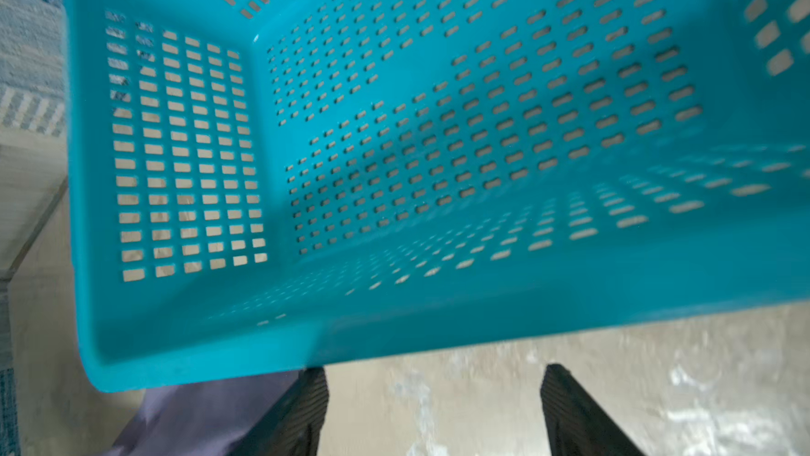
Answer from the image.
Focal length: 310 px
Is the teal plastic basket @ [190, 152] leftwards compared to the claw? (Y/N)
Y.
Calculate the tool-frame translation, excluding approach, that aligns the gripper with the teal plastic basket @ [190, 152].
Left by 162 mm, up by 29 mm.
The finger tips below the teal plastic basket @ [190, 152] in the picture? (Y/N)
Y.
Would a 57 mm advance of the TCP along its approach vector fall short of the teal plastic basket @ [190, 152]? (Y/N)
Y.
